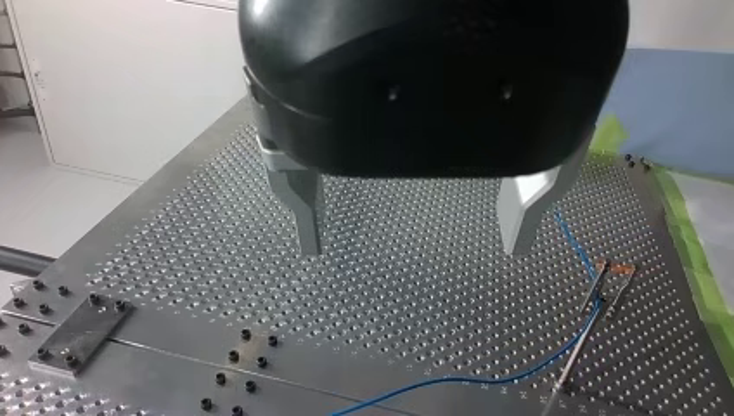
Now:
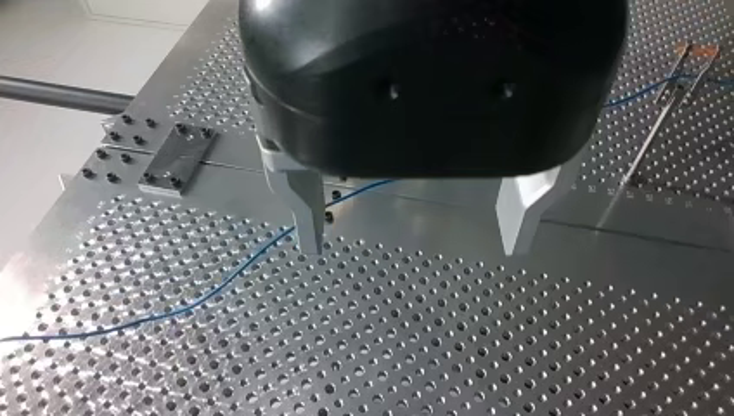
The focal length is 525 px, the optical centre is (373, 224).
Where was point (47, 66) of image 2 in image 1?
out of view
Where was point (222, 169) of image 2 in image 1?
[129, 348]
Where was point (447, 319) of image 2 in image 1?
out of view
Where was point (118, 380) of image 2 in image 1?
out of view
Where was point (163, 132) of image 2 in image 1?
[74, 302]
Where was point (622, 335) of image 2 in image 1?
out of view
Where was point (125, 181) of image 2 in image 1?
[15, 355]
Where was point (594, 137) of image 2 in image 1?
[524, 336]
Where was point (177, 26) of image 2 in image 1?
[138, 182]
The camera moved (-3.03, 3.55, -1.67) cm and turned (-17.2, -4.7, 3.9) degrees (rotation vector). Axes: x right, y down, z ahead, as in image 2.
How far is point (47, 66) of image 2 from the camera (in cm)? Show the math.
In image 1: out of view, so can't triangulate
Depth by eye ≈ 185.0 cm
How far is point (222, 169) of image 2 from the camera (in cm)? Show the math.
In image 1: (129, 348)
Lens distortion: small
Corrected for the turn = (129, 348) rotated by (17.2, 4.7, -3.9) degrees = (189, 201)
Shift in x = 189 − 222 = -33 px
Pixels from centre = 189 − 373 = -184 px
Depth = (focal length × move right − pixels from centre × move ahead) / shift = (525 × (-3.03) − (-184) × (-1.67)) / (-33) = (-1590.75 − 307.28) / (-33) = -1898.03 / (-33) = 57.5 cm
